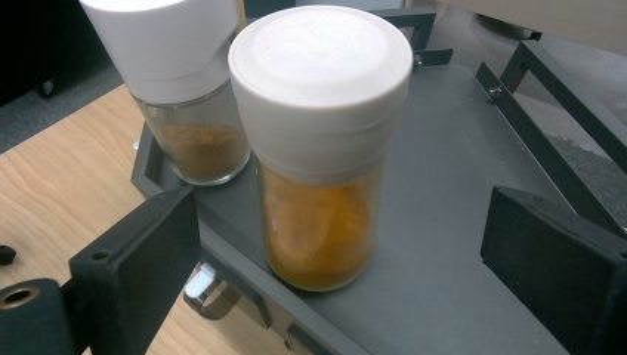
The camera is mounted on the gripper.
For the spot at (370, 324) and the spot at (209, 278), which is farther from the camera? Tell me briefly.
The spot at (209, 278) is deeper.
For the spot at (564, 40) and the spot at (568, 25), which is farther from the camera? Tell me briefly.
The spot at (564, 40) is deeper.
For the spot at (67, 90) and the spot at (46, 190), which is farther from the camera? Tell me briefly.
The spot at (67, 90) is deeper.
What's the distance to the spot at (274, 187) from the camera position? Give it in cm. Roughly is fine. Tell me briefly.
12 centimetres.
